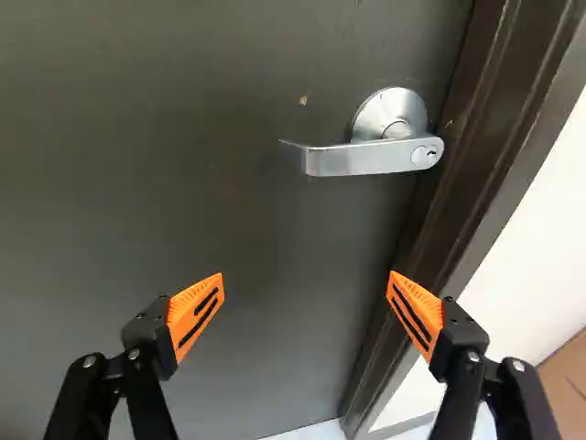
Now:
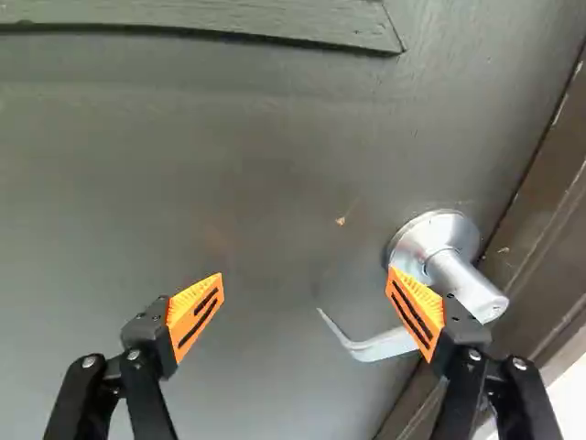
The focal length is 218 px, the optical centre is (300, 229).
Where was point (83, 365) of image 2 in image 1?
on the gripper
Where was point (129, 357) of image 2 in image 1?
on the gripper
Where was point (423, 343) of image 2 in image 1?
on the gripper
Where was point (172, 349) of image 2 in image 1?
on the gripper
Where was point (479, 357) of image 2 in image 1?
on the gripper
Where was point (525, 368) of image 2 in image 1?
on the gripper
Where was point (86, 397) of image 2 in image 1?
on the gripper
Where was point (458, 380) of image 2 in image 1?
on the gripper
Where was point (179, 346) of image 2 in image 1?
on the gripper
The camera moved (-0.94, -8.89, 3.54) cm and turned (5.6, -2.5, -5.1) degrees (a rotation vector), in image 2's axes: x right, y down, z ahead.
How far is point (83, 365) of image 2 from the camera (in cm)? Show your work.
In image 1: it moves with the camera, so can't triangulate
Estimated depth ≈ 9.5 cm
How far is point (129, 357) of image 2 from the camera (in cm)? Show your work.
In image 1: it moves with the camera, so can't triangulate
Estimated depth ≈ 9.9 cm
